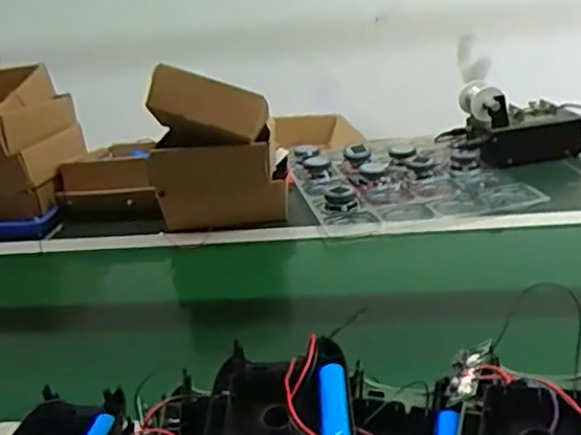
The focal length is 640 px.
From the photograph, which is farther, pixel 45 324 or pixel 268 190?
pixel 268 190

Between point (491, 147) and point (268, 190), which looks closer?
point (268, 190)

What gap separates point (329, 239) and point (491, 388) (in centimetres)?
55.6

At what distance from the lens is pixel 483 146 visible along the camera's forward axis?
117.0 cm

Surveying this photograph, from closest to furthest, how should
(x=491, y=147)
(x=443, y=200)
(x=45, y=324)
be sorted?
(x=45, y=324) → (x=443, y=200) → (x=491, y=147)

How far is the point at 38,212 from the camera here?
1083mm

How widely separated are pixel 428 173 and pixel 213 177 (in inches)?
15.80

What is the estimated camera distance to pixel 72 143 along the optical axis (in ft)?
3.89

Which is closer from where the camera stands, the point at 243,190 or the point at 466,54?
the point at 243,190

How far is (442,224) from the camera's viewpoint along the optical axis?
970mm

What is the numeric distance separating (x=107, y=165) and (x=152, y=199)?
0.10m

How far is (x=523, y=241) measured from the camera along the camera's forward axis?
3.060 ft

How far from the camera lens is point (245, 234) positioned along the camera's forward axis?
1.02m

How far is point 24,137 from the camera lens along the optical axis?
1.12 meters

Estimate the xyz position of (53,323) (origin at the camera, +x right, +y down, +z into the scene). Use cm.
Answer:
(-31.9, 14.3, 85.4)

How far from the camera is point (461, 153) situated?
3.885ft

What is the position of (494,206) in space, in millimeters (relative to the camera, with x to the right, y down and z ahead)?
(323, -17, 1014)

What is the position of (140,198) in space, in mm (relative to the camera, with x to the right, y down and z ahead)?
(-256, -33, 1082)

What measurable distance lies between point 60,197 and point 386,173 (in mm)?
581

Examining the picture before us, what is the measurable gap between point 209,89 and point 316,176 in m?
0.35

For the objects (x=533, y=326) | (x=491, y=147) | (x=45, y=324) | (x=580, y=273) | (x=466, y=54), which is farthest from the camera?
(x=466, y=54)

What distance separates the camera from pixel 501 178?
1125mm

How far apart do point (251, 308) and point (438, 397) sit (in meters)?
0.40
